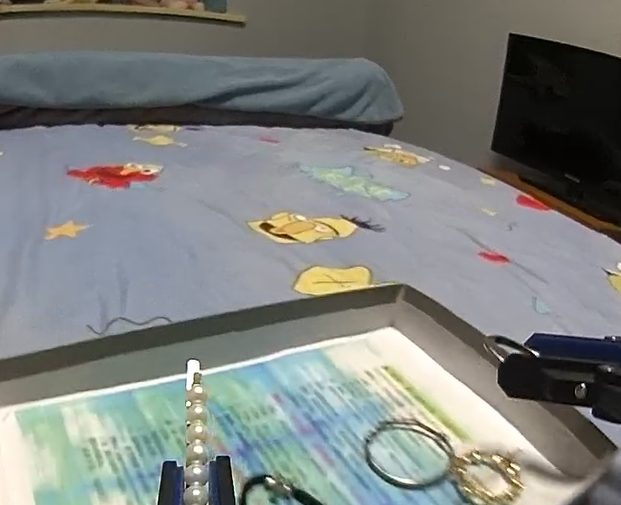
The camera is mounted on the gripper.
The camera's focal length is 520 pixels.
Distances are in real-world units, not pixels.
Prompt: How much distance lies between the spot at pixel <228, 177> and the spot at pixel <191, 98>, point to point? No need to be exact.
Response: 45 cm

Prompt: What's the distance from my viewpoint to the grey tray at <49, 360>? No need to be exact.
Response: 23 cm

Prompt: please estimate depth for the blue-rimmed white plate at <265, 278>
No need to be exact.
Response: The camera can't see the blue-rimmed white plate from here.

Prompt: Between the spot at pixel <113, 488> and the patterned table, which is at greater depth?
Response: I can't see the patterned table here.

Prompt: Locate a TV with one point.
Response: <593, 117>

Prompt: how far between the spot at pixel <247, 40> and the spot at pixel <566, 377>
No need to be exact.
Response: 238 cm

